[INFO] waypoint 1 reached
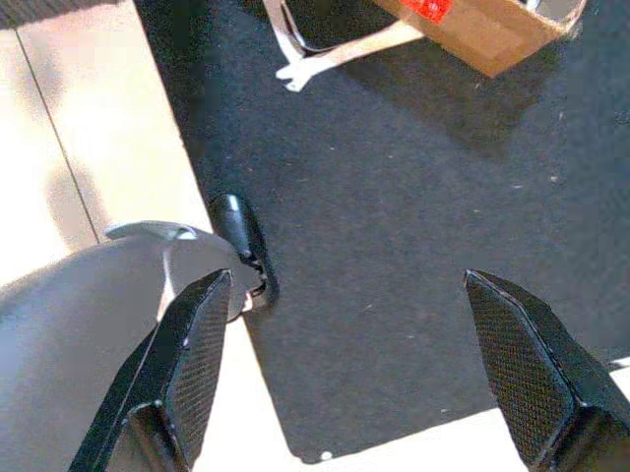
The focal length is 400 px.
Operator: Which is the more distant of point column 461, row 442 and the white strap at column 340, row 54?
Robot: point column 461, row 442
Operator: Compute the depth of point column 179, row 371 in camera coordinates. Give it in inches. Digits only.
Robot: 3
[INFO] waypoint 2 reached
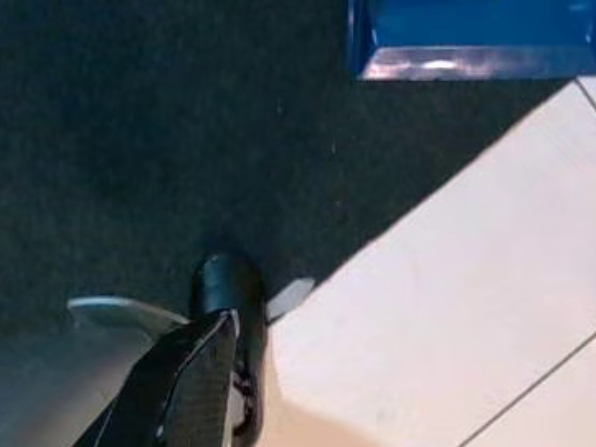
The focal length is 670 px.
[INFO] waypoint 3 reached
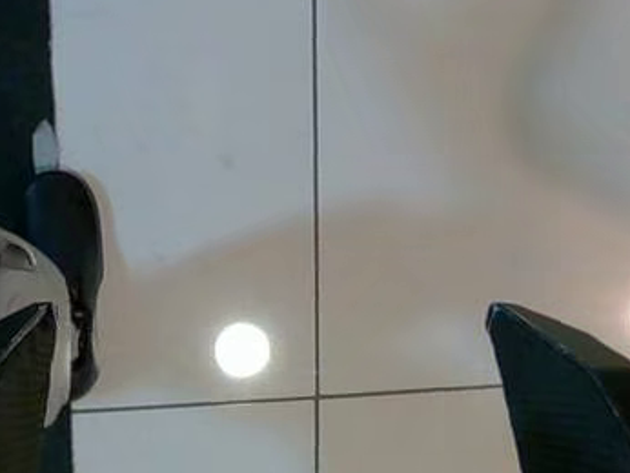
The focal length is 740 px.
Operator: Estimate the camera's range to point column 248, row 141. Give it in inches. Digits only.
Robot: 25
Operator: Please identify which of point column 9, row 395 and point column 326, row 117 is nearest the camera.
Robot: point column 9, row 395
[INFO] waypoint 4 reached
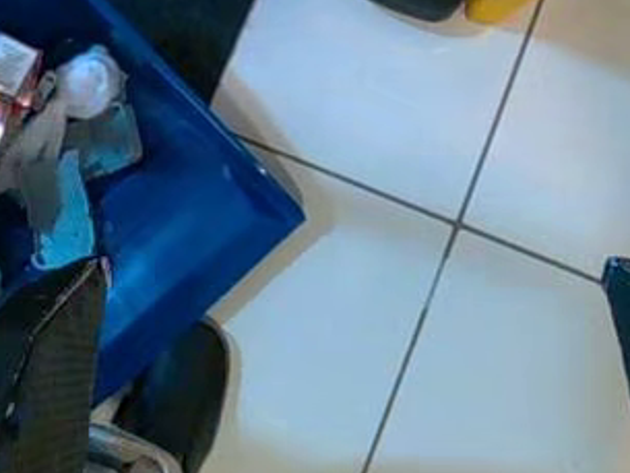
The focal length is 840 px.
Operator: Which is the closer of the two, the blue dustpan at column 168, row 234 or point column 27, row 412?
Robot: point column 27, row 412
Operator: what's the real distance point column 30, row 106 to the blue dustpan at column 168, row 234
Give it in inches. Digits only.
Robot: 6
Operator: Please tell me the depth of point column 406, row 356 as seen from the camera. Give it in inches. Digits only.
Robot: 27
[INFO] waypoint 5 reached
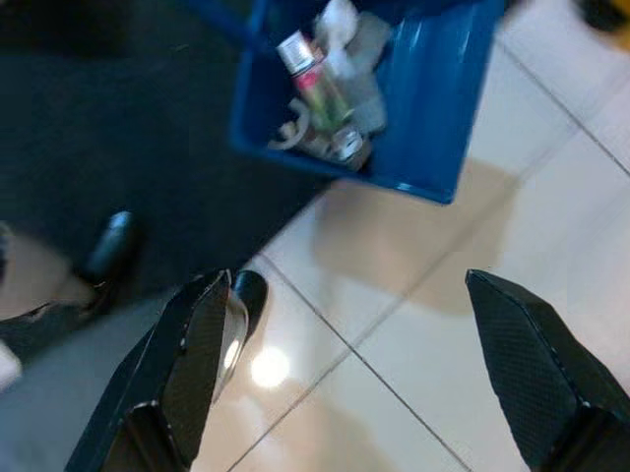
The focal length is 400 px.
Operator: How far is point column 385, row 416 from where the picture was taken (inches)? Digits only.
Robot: 26
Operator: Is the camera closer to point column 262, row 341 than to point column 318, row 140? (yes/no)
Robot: No
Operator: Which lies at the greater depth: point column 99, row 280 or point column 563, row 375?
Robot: point column 99, row 280
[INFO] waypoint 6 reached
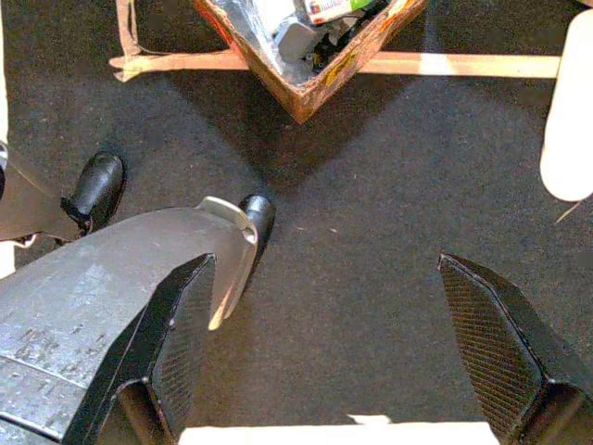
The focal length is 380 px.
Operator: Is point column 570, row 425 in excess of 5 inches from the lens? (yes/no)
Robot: No
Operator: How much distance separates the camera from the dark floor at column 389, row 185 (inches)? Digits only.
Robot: 25
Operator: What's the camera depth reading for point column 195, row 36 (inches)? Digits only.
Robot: 24
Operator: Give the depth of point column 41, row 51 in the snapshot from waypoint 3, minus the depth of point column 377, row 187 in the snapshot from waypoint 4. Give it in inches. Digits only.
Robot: -4
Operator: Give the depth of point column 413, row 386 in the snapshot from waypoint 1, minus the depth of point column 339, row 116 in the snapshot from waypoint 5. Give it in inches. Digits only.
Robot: 5
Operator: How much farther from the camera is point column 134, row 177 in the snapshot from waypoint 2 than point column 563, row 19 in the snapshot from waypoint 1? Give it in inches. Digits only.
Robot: 8
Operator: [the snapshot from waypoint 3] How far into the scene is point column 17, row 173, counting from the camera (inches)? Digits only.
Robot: 24
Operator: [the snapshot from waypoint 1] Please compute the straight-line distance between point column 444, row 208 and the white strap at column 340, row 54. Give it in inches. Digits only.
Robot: 11
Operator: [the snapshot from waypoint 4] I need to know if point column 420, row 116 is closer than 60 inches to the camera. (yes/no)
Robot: Yes
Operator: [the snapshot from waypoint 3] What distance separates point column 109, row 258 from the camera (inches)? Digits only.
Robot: 25
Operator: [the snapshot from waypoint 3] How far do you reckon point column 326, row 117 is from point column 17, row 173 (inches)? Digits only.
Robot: 11
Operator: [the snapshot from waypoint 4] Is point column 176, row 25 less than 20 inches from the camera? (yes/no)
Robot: No
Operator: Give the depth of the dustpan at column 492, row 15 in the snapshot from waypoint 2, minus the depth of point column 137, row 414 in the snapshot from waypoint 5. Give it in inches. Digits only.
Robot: 22
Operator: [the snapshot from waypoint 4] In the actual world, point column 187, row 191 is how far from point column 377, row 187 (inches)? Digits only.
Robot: 6
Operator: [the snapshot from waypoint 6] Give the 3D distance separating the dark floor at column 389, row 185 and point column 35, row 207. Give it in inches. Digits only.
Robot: 20
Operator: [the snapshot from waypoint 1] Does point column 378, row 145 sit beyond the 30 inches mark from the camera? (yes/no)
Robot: No
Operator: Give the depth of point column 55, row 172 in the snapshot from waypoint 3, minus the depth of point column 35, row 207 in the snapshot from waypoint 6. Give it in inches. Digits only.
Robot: 6
